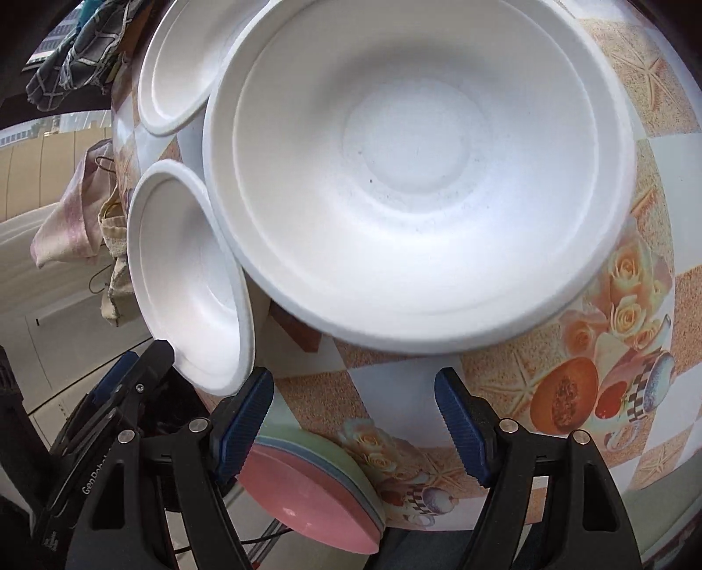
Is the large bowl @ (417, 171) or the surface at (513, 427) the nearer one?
The surface at (513, 427) is closer.
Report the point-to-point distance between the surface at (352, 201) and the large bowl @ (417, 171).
About 0.027 m.
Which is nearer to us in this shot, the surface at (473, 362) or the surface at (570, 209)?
The surface at (570, 209), by the look of it.
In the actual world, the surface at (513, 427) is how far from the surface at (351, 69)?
roughly 0.142 m
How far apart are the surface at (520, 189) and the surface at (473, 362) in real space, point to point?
Roughly 0.072 m in a straight line.
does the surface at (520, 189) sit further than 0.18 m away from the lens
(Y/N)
N
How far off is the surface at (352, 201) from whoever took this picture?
It's 0.100 m away.
